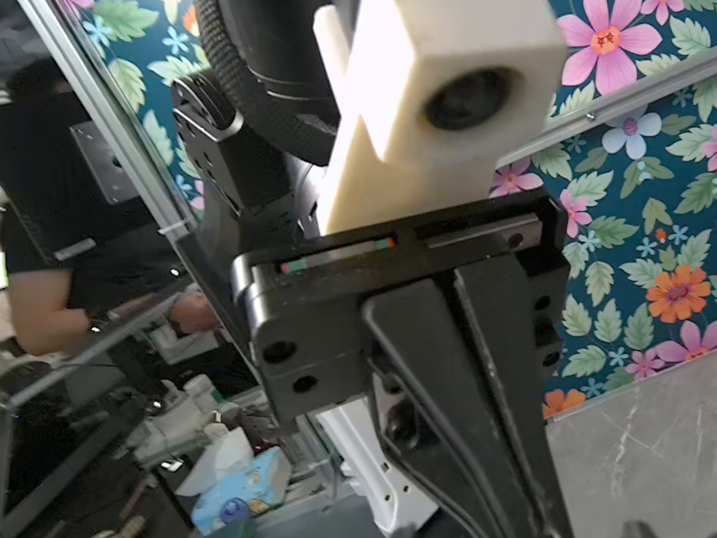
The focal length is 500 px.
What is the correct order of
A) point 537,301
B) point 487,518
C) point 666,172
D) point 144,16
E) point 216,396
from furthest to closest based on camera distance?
point 216,396 → point 144,16 → point 666,172 → point 537,301 → point 487,518

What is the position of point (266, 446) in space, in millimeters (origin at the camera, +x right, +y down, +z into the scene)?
(-159, 323, 1086)

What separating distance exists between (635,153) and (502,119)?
673mm

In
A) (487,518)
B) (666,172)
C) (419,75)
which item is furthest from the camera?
(666,172)

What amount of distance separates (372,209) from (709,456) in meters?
0.591

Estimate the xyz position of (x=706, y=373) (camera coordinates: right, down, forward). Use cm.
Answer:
(49.4, 14.4, 61.9)

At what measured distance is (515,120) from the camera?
0.107 meters

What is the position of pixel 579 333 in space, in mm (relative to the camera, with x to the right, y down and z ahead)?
(360, 101, 763)

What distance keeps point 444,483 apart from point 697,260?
0.736 m

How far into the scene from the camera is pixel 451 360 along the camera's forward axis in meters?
0.129

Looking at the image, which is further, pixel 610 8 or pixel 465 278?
pixel 610 8

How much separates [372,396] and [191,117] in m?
0.161

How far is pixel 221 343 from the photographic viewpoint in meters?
1.029

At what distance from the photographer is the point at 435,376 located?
0.127 metres

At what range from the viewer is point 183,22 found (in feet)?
2.449

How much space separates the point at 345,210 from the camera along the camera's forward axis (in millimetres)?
155

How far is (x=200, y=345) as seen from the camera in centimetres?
104.1

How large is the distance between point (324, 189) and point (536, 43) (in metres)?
0.084

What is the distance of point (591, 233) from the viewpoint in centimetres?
70.8

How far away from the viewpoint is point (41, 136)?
881 millimetres

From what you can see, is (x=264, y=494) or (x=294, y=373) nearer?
(x=294, y=373)

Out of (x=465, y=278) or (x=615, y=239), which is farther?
(x=615, y=239)

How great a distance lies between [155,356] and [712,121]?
3.290 feet
